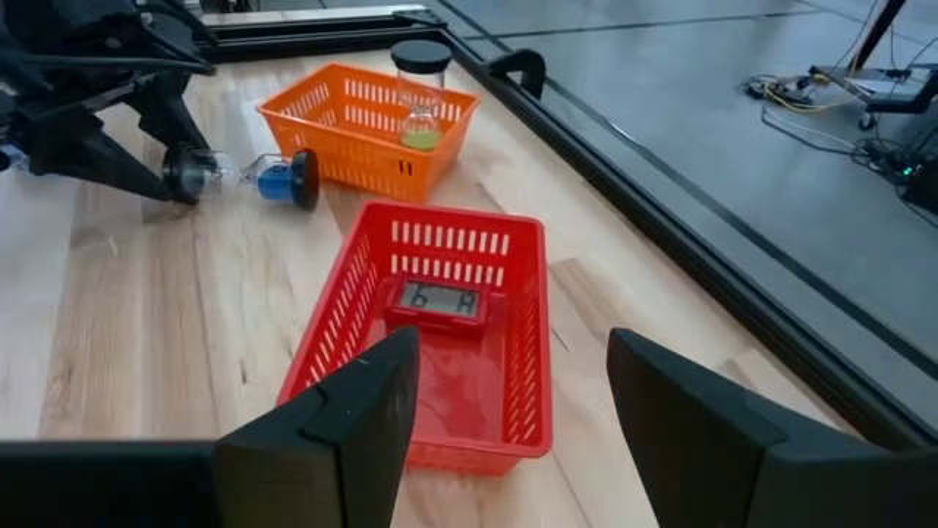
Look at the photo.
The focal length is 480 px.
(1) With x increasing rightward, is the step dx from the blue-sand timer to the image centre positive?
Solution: yes
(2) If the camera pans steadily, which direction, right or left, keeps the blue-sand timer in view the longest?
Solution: left
